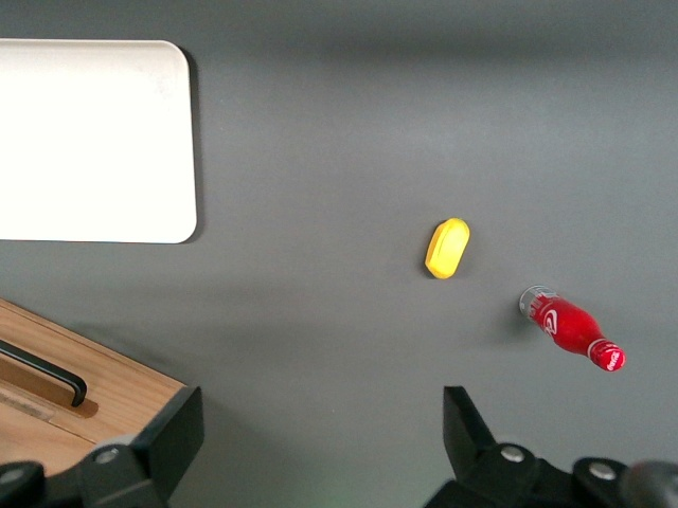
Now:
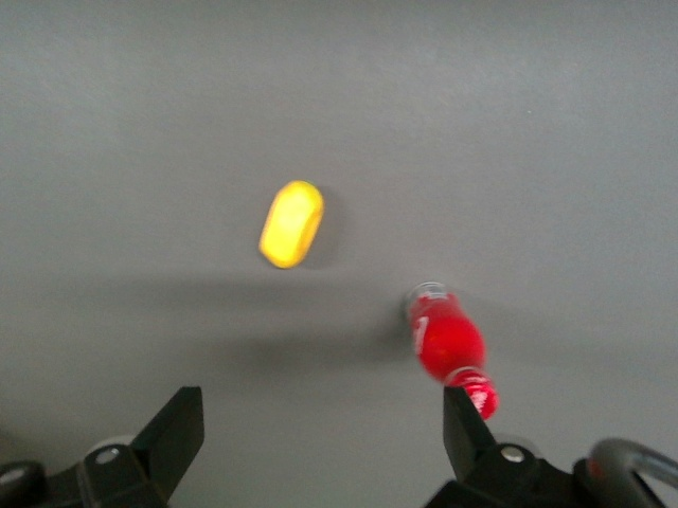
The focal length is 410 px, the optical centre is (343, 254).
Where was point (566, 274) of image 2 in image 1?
[634, 276]
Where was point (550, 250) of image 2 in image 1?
[623, 260]
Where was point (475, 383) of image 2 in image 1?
[611, 347]
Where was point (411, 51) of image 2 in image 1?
[530, 126]
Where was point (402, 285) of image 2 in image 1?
[518, 287]
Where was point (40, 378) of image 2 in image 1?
[252, 363]
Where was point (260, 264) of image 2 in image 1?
[423, 275]
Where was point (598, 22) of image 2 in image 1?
[659, 104]
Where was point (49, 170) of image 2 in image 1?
[268, 214]
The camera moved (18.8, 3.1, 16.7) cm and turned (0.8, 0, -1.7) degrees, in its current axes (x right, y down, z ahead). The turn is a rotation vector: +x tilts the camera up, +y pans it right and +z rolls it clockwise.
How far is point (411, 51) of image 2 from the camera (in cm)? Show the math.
Match in image 1: (530, 126)
Lens distortion: small
Corrected for the turn = (530, 126) rotated by (-0.8, 0, 1.7) degrees = (533, 138)
Shift in x = 533 − 411 = 122 px
Pixels from centre = 533 − 343 = 190 px
Depth = (focal length × move right − pixels from centre × move ahead) / shift = (410 × 18.8 − 190 × 16.7) / 122 = (7708 − 3173) / 122 = 4535 / 122 = 37.2 cm
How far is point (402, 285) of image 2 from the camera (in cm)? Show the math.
Match in image 1: (518, 287)
Lens distortion: small
Corrected for the turn = (518, 287) rotated by (-0.8, 0, 1.7) degrees = (517, 298)
Shift in x = 517 − 402 = 115 px
Pixels from centre = 517 − 343 = 174 px
Depth = (focal length × move right − pixels from centre × move ahead) / shift = (410 × 18.8 − 174 × 16.7) / 115 = (7708 − 2905.8) / 115 = 4802.2 / 115 = 41.8 cm
